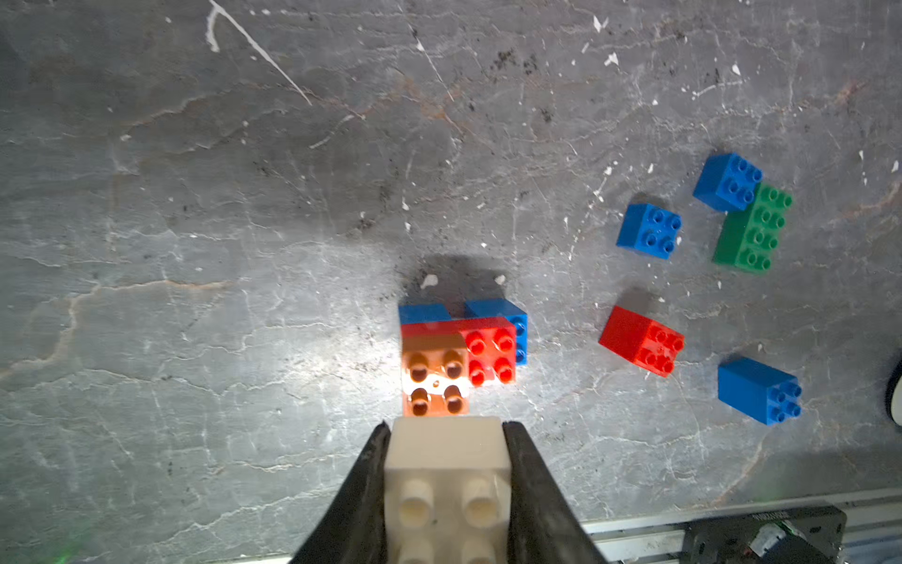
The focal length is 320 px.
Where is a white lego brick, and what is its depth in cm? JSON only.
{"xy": [446, 459], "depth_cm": 7.5}
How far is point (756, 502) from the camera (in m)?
0.318
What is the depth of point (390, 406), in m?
0.227
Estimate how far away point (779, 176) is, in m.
0.270
